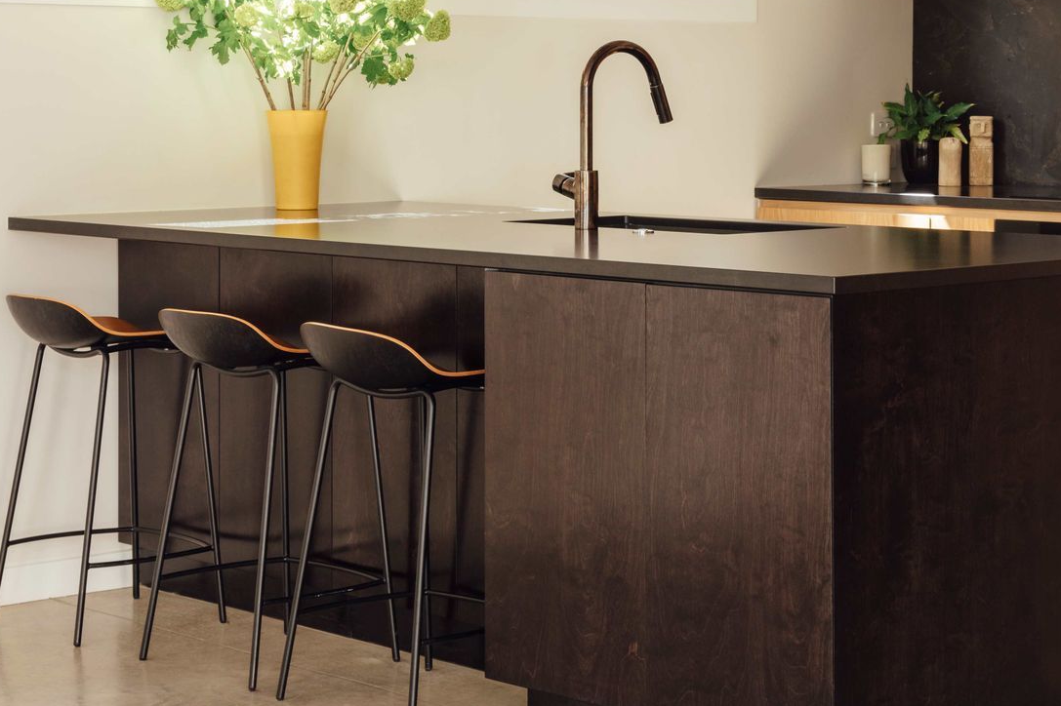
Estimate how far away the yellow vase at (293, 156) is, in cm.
537.5
